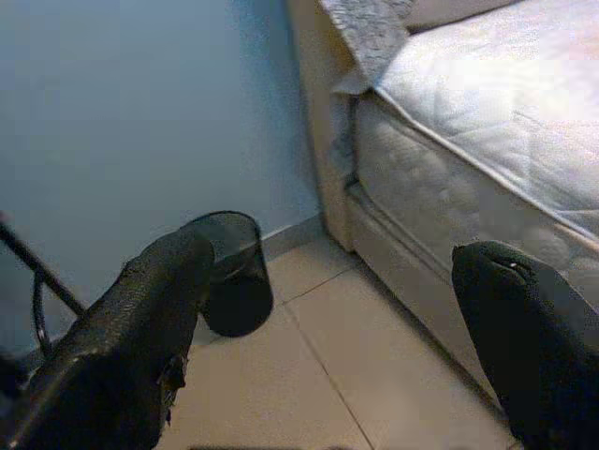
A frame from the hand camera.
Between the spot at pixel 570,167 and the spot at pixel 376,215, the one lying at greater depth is the spot at pixel 376,215.
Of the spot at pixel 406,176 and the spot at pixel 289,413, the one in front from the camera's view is the spot at pixel 406,176.
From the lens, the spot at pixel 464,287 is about 4in away.
